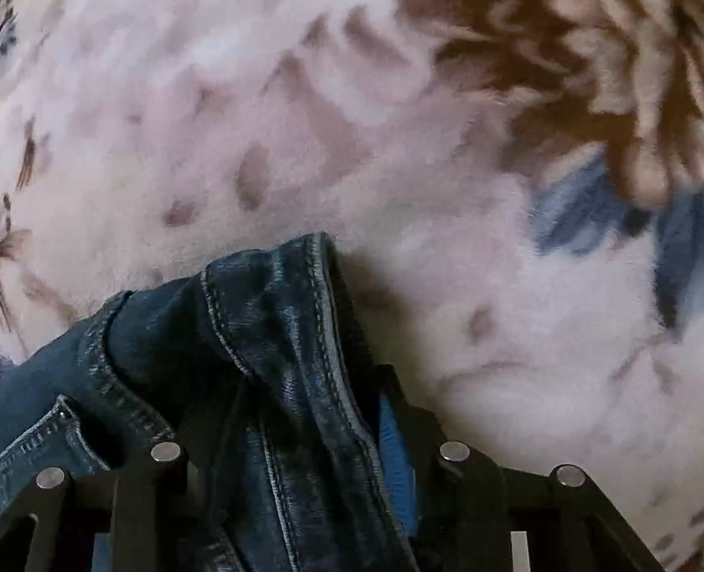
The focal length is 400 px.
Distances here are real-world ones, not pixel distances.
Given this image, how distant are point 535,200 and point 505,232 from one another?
0.050ft

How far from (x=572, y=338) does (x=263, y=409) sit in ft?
0.346

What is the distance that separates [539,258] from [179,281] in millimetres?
117

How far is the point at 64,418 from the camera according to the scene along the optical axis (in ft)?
0.359

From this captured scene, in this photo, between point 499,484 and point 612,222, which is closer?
point 499,484

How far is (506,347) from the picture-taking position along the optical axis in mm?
126

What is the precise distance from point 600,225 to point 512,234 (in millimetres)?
34

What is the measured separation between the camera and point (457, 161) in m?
0.119

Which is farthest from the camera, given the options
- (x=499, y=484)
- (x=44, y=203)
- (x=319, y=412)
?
(x=44, y=203)

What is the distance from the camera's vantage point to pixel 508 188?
11.8 cm

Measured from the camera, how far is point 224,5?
0.117m

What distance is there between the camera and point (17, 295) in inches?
5.94

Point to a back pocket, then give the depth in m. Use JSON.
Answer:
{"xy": [56, 448], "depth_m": 0.107}

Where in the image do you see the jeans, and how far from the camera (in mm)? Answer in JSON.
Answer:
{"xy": [274, 371], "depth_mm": 113}

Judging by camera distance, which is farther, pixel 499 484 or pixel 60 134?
pixel 60 134

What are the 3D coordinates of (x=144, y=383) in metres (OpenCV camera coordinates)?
(-0.066, 0.032, 0.113)

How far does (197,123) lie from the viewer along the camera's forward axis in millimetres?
126

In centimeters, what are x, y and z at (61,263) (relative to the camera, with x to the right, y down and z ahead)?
(-13.0, -0.9, 14.3)

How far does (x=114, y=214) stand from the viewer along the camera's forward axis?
0.136 metres
